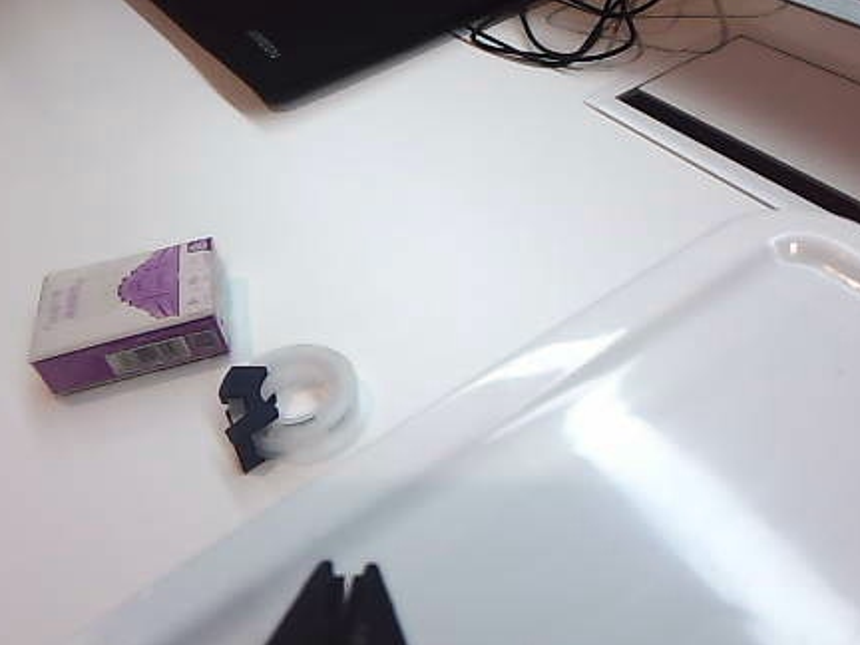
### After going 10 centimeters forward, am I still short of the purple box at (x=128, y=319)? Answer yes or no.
yes

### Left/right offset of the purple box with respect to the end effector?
Roughly 11.9 centimeters to the left for the purple box.

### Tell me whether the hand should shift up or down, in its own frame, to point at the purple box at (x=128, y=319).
For pointing at the purple box at (x=128, y=319), the required vertical shift in the gripper frame is down.

